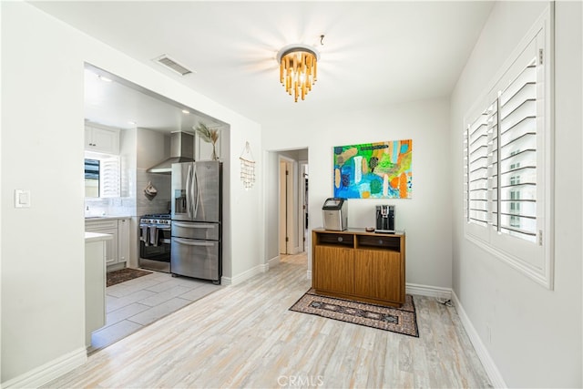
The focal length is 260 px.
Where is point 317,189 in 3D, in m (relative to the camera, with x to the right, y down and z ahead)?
(0.38, -0.08, 3.85)

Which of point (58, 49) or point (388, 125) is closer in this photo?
point (58, 49)

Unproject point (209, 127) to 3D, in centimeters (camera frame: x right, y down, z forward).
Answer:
(-125, -102, 399)

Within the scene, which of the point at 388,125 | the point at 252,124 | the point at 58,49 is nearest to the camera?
the point at 58,49

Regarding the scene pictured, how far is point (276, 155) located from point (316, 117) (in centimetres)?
108

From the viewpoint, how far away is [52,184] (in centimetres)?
178

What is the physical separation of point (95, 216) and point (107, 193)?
517 millimetres

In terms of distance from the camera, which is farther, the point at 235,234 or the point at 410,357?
the point at 235,234

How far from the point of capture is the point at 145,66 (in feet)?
7.89

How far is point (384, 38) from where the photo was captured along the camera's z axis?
2.01 metres

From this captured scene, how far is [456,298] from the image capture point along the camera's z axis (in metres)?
2.82

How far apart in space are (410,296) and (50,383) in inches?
135

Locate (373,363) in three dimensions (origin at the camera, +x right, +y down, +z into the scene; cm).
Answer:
(60, 125, 193)

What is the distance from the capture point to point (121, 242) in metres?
4.43

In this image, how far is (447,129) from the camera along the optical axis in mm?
3178

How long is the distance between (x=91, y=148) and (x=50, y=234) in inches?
131

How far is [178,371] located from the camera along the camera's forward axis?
1.84 metres

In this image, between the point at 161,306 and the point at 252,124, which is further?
the point at 252,124

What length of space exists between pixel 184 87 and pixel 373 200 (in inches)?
106

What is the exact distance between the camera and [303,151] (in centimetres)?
569

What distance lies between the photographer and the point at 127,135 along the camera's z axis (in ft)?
15.6

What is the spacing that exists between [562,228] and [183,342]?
2.56m

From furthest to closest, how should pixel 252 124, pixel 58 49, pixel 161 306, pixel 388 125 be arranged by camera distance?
1. pixel 252 124
2. pixel 388 125
3. pixel 161 306
4. pixel 58 49
